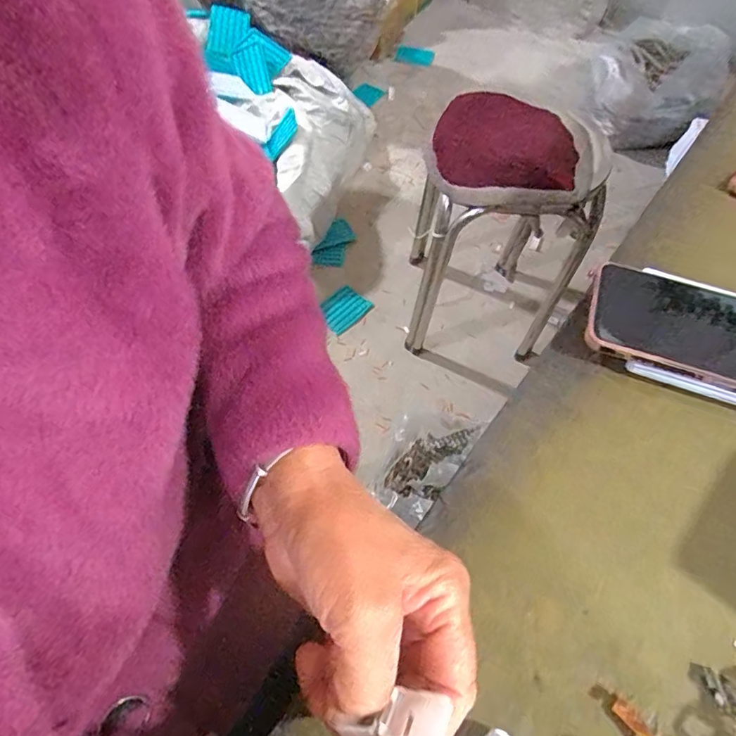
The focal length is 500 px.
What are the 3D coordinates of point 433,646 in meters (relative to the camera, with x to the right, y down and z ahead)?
(0.028, 0.120, 0.216)

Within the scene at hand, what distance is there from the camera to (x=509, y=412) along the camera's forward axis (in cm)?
34.3

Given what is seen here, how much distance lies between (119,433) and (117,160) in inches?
4.31

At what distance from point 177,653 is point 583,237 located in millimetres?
891

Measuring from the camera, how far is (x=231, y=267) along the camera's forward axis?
289mm

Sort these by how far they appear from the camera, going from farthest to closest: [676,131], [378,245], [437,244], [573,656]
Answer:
1. [676,131]
2. [378,245]
3. [437,244]
4. [573,656]

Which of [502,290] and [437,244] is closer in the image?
[437,244]

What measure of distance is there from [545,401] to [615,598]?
0.414ft

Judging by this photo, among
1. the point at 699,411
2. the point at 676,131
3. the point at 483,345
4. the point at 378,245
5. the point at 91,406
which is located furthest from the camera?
the point at 676,131

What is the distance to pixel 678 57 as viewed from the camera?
151.9 cm

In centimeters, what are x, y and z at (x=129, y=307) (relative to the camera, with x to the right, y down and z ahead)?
(-9.4, -2.4, 19.8)

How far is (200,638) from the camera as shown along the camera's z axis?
13.12 inches

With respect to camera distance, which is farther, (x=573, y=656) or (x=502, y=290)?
(x=502, y=290)

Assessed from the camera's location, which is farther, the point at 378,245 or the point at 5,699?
the point at 378,245

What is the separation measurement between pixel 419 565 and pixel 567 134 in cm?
96.0

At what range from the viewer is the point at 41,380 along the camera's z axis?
0.599 ft

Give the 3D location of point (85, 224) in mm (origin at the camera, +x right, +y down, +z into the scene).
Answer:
(-96, -49, 172)

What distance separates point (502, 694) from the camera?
0.266 metres

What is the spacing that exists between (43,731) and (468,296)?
4.047 ft

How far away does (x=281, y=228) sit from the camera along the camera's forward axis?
0.333 m

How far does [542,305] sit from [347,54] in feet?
3.412

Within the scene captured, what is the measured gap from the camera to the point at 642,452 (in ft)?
1.107

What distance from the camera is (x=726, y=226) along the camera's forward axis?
0.468 m
